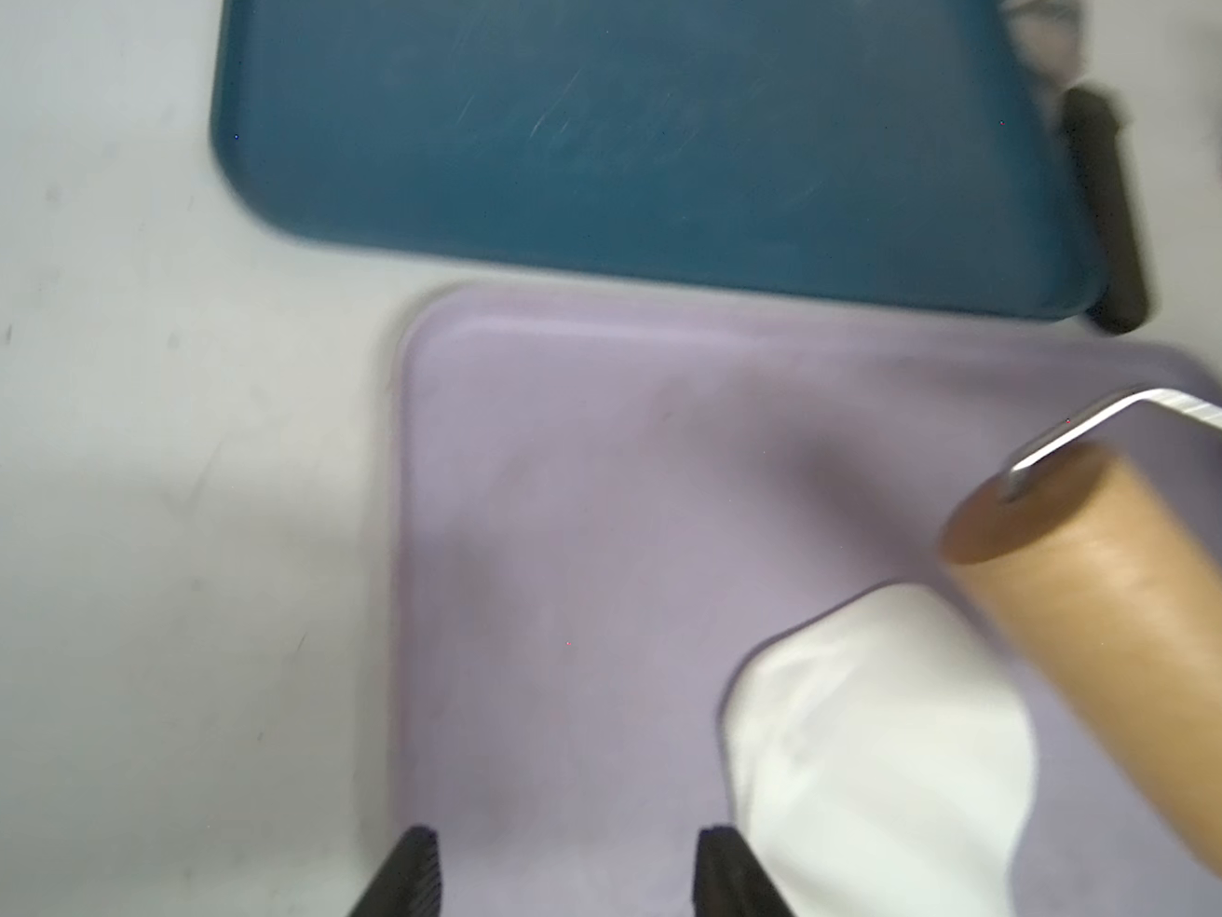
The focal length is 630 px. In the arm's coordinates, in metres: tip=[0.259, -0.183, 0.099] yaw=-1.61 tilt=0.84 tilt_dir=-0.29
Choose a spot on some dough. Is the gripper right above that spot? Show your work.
Dough: at (885, 783)
Spot straight below the gripper: (486, 799)
Error right in the picture ≈ 0.126 m
Error up in the picture ≈ 0.001 m
Picture right, in the arm's axes = (cos(yaw), sin(yaw)) = (cos(-1.61), sin(-1.61)) = (-0.039, -0.999)
Picture up, in the arm's axes = (-sin(yaw), cos(yaw)) = (0.999, -0.039)
Move = error right * picture right + error up * picture up = 0.126 * (-0.039, -0.999) + 0.001 * (0.999, -0.039) = (-0.004, -0.126) m
Target = tip + move = (0.259, -0.183) + (-0.004, -0.126) = (0.255, -0.309) m
Length of the move = sqrt((-0.004)^2 + (-0.126)^2) = 0.126 m
Lined up (within 0.02 m)? 0.126 >= 0.02, so no
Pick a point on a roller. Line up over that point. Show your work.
Roller: at (1165, 666)
Spot straight below the gripper: (486, 799)
Error right in the picture ≈ 0.136 m
Error up in the picture ≈ 0.027 m
Picture right, in the arm's axes = (cos(yaw), sin(yaw)) = (cos(-1.61), sin(-1.61)) = (-0.039, -0.999)
Picture up, in the arm's axes = (-sin(yaw), cos(yaw)) = (0.999, -0.039)
Move = error right * picture right + error up * picture up = 0.136 * (-0.039, -0.999) + 0.027 * (0.999, -0.039) = (0.022, -0.137) m
Target = tip + move = (0.259, -0.183) + (0.022, -0.137) = (0.281, -0.320) m
Length of the move = sqrt(0.022^2 + (-0.137)^2) = 0.139 m
Already lined up (within 0.02 m)? 0.139 >= 0.02, so no
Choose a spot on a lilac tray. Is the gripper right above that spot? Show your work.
Lilac tray: at (554, 493)
Spot straight below the gripper: (486, 799)
Error right in the picture ≈ 0.019 m
Error up in the picture ≈ 0.085 m
Picture right, in the arm's axes = (cos(yaw), sin(yaw)) = (cos(-1.61), sin(-1.61)) = (-0.039, -0.999)
Picture up, in the arm's axes = (-sin(yaw), cos(yaw)) = (0.999, -0.039)
Move = error right * picture right + error up * picture up = 0.019 * (-0.039, -0.999) + 0.085 * (0.999, -0.039) = (0.084, -0.022) m
Target = tip + move = (0.259, -0.183) + (0.084, -0.022) = (0.343, -0.205) m
Length of the move = sqrt(0.084^2 + (-0.022)^2) = 0.087 m
Lined up (within 0.02 m)? 0.087 >= 0.02, so no
